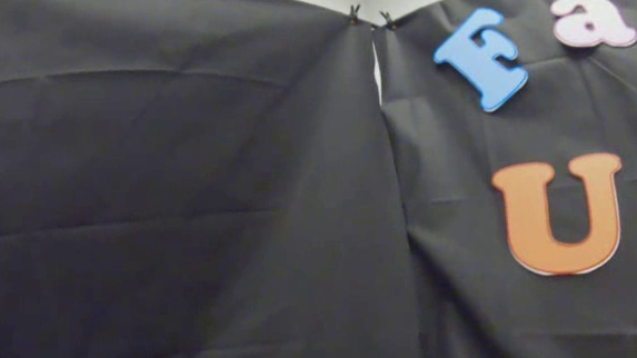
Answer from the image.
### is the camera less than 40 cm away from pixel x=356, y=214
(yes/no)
no

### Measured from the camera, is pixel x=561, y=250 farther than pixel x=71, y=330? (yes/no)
yes

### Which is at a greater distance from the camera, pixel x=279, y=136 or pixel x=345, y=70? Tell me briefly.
The farther one is pixel x=345, y=70.

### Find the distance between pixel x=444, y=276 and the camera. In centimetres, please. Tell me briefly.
The depth is 88.3 cm.

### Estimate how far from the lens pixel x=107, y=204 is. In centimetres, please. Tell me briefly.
About 67.3 cm.

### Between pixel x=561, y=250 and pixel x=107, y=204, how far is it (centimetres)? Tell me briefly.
Around 103.2 cm, point to point.

